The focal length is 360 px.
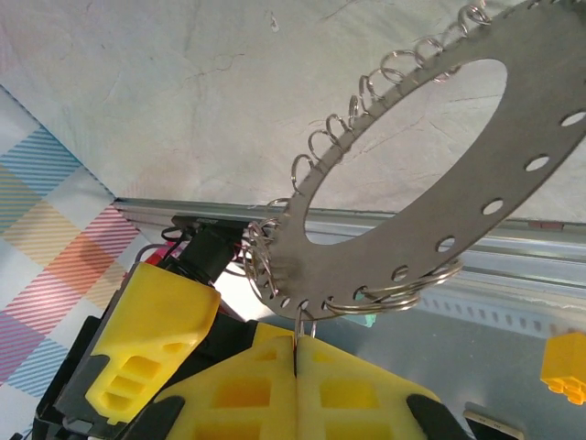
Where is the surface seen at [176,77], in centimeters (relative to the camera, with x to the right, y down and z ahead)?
(-9.5, -12.2, 30.3)

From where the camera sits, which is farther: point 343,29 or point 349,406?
point 343,29

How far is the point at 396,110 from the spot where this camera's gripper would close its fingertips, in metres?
0.175

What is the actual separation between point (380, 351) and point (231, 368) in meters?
0.539

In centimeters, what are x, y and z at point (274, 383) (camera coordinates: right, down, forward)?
(-0.3, 3.1, 6.8)

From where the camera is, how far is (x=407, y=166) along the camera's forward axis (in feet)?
0.813

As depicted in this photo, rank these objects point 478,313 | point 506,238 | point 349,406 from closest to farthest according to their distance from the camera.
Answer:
point 349,406 → point 506,238 → point 478,313

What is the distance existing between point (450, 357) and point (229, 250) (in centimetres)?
31.6

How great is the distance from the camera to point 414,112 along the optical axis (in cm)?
21.3

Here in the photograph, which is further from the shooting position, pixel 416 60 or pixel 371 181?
pixel 371 181

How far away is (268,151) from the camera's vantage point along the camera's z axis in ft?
1.038

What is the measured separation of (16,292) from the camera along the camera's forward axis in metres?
0.600

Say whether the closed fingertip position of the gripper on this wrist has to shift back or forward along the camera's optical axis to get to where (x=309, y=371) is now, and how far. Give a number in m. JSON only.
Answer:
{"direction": "back", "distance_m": 0.021}

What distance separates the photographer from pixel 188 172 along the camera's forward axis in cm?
42.7

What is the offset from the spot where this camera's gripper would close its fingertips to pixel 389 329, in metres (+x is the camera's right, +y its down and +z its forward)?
(0.133, 0.109, 0.386)

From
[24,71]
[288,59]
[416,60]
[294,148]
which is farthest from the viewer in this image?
[24,71]

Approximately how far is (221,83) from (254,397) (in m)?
0.257

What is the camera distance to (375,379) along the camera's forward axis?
6.9 cm

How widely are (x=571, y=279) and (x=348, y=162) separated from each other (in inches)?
6.95

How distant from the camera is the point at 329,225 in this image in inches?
14.06

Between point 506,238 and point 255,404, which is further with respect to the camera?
point 506,238

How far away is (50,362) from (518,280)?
737 millimetres

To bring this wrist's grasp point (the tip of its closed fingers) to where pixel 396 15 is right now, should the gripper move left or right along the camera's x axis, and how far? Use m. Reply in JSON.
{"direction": "right", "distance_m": 0.052}

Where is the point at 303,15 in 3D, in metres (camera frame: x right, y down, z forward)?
(0.008, -0.117, 0.202)

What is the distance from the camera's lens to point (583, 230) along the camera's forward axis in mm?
217

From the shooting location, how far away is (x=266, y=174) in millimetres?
345

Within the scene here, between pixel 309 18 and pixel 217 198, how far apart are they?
272mm
